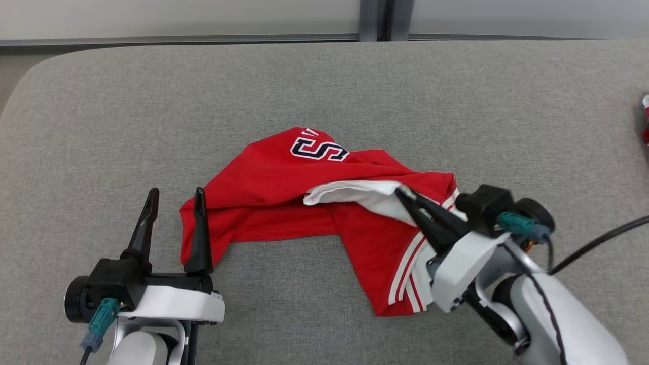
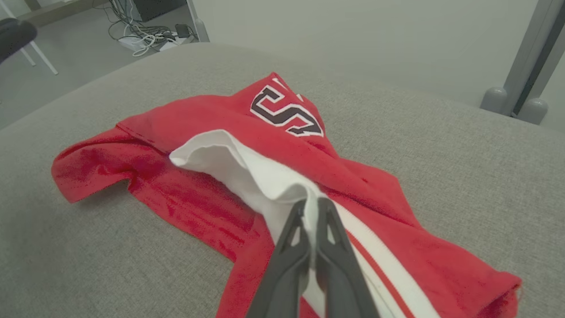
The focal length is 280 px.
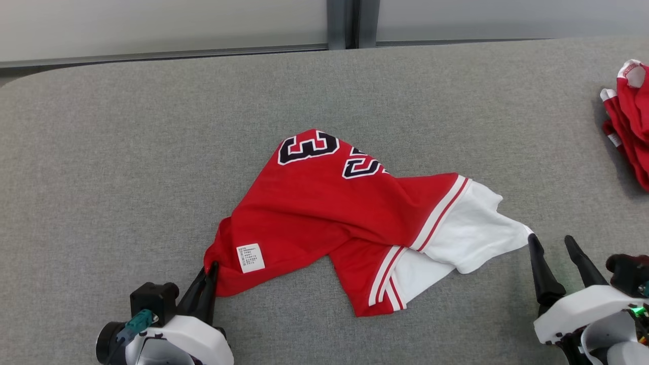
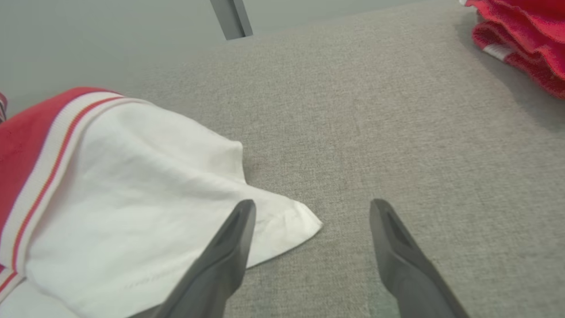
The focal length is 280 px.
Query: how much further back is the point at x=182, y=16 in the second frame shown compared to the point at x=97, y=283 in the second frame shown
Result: Roughly 1895 millimetres
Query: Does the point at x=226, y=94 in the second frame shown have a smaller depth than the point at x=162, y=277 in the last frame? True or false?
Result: False
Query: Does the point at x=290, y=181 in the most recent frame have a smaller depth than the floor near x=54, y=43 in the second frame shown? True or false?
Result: True
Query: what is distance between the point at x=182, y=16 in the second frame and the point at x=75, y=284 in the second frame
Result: Roughly 2238 millimetres
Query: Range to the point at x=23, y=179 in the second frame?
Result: Roughly 308 millimetres
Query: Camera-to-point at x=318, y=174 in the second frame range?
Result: Roughly 152 millimetres
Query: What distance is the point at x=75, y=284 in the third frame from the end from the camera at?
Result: Roughly 203 millimetres
